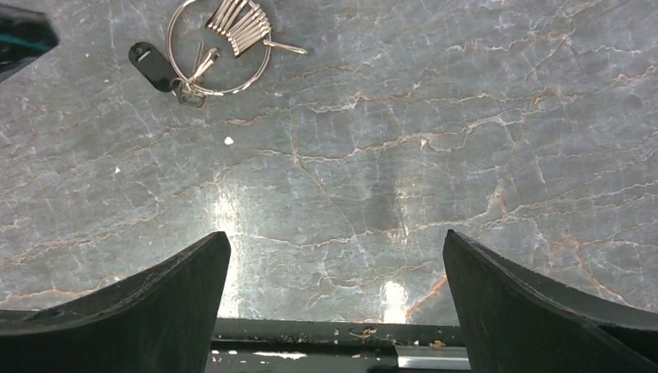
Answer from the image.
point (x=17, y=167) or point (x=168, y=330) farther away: Point (x=17, y=167)
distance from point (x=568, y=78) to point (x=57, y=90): 41.4 cm
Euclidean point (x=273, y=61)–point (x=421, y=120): 12.8 cm
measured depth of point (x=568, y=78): 29.7 cm
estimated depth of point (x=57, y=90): 32.4 cm
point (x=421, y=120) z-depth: 30.6 cm
